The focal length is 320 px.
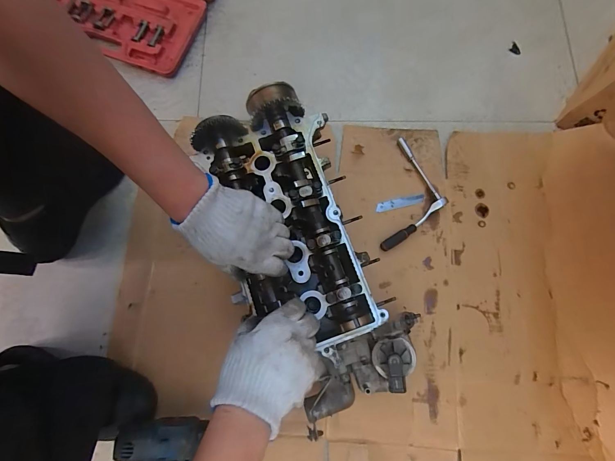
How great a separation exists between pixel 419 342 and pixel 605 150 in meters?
0.47

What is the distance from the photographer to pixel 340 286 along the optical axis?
0.42m

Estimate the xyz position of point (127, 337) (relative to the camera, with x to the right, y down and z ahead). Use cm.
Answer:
(-31.0, 18.4, 54.5)

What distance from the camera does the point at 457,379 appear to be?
52.5 centimetres

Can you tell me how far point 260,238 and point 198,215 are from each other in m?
0.07

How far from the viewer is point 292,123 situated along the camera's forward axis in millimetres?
503

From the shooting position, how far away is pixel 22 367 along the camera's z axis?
0.44 metres

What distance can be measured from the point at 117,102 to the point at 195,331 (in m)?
0.41

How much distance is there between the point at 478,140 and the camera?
2.114 ft

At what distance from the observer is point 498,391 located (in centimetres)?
52.6

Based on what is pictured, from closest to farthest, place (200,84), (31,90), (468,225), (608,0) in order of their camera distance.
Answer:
1. (31,90)
2. (468,225)
3. (200,84)
4. (608,0)

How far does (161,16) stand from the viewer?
26.34 inches

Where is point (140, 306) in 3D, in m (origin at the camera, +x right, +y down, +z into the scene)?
(-0.295, 0.133, 0.558)

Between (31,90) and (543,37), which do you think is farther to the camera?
(543,37)

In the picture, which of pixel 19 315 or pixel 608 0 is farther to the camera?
pixel 608 0

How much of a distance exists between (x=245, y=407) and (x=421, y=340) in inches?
14.17

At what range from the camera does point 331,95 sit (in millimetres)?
663

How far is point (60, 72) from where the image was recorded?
9.46 inches

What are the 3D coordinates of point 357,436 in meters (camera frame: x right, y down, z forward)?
(0.081, 0.331, 0.509)

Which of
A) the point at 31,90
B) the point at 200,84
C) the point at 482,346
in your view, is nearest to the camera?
the point at 31,90

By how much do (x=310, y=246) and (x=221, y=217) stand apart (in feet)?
0.43

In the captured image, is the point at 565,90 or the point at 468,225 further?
the point at 565,90

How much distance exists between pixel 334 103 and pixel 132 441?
2.215 ft
